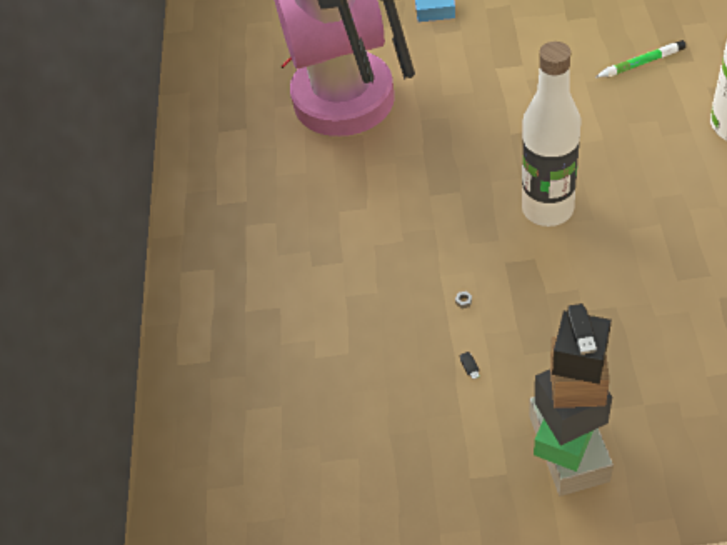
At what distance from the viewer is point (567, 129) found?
997 mm

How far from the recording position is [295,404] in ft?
3.34

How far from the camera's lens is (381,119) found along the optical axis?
123.2 cm

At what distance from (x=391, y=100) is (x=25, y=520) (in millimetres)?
691

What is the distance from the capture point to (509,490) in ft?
3.06

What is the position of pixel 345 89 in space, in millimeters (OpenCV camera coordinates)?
(-20, -220, 1202)

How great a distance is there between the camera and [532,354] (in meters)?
1.02

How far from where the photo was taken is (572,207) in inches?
43.68

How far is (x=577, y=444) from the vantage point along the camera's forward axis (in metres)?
0.87

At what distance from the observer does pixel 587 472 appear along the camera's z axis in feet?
2.93

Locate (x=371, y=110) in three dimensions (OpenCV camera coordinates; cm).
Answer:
(1.0, -19.6, 120.9)
